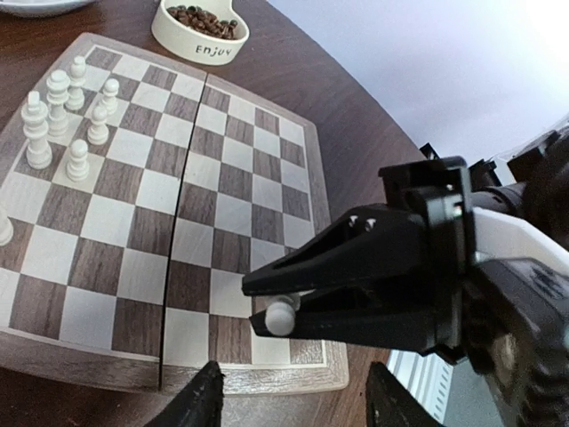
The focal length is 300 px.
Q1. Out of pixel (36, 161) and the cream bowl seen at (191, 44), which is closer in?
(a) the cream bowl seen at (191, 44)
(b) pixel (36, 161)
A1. (b)

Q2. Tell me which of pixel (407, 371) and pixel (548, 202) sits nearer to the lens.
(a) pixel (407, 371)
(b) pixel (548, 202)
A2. (b)

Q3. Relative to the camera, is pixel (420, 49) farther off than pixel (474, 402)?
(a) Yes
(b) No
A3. (a)

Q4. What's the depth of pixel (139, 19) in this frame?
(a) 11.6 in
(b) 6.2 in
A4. (a)

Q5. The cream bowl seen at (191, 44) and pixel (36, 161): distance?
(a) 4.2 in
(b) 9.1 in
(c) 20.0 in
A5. (b)

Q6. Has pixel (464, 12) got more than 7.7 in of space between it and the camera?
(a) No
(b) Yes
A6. (b)

